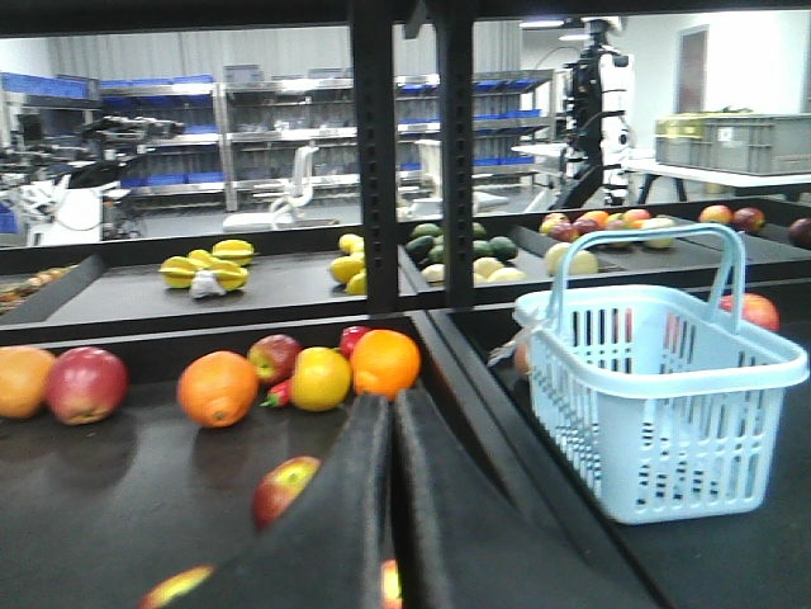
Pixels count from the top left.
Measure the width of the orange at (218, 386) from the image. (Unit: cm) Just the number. 9.3
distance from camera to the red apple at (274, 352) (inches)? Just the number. 34.1
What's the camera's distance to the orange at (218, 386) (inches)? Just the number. 29.8
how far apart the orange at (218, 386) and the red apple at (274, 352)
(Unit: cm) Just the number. 12.1
